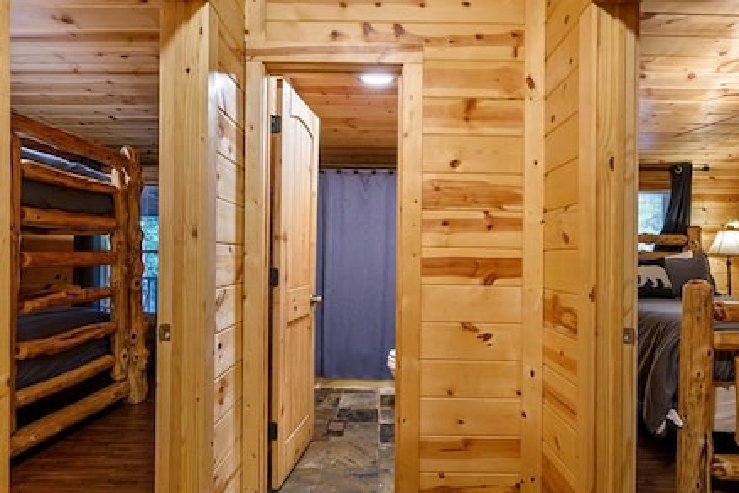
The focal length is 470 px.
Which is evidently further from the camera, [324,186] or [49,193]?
[324,186]

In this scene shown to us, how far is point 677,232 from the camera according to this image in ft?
16.4

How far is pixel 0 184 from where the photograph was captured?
795mm

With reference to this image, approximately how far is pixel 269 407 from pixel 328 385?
210 centimetres

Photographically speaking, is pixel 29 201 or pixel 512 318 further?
pixel 29 201

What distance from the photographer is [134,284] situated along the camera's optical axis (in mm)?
3815

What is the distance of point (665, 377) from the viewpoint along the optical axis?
2.56 meters

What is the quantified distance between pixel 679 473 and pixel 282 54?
9.04ft

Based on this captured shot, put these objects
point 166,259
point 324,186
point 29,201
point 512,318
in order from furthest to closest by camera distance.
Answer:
point 324,186
point 29,201
point 512,318
point 166,259

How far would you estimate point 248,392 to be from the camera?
2073 millimetres

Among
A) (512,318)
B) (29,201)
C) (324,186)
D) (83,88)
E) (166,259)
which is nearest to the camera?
(166,259)

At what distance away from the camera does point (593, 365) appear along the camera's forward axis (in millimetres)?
1555

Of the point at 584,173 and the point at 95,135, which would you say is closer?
the point at 584,173

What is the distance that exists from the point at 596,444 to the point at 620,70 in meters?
1.24

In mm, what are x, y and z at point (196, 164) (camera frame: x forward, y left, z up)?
(1558, 561, 263)

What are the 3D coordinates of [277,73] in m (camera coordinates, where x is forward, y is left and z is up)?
(2.21, 0.42, 0.79)

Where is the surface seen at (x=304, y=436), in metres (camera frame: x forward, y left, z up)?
(2.80, 0.39, -1.14)

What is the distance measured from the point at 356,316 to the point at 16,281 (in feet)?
8.96

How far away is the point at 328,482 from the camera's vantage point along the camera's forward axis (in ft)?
7.78

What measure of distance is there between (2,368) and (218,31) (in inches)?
53.9

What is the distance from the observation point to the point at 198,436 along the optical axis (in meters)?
1.54

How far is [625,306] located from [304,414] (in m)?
1.97

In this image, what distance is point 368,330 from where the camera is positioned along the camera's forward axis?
4570mm
